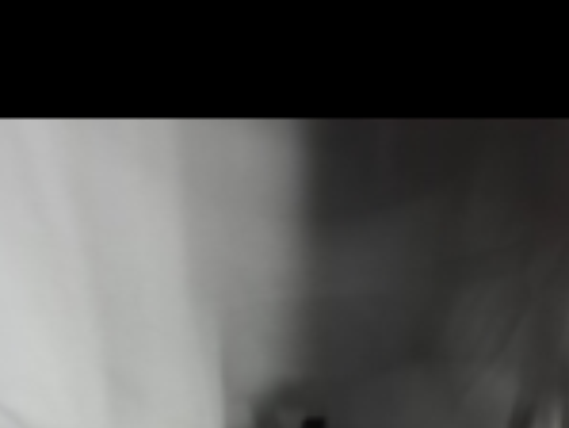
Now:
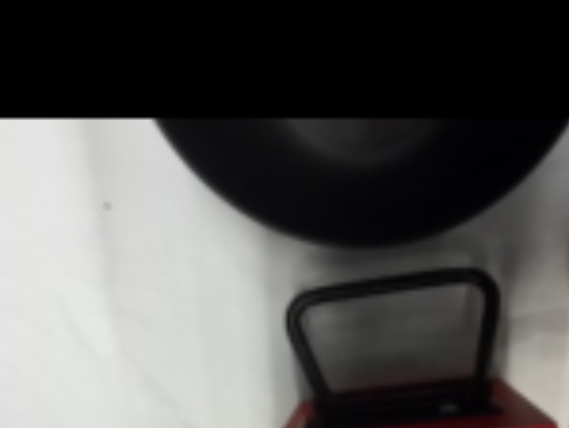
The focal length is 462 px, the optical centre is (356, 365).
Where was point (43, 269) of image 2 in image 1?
out of view
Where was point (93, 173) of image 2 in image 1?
out of view
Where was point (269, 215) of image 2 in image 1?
out of view
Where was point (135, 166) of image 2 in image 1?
out of view
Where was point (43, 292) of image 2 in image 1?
out of view
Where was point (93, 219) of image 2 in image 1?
out of view
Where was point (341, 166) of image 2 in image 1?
out of view
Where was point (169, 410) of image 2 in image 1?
out of view
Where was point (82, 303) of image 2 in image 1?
out of view
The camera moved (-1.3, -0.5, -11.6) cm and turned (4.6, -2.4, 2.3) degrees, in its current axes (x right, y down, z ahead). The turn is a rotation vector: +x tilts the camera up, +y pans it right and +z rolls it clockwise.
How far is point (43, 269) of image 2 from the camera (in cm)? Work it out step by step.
In image 1: out of view, so can't triangulate
Estimated depth ~ 25.6 cm
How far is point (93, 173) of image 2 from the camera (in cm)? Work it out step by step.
In image 1: out of view, so can't triangulate
Estimated depth ~ 24.1 cm
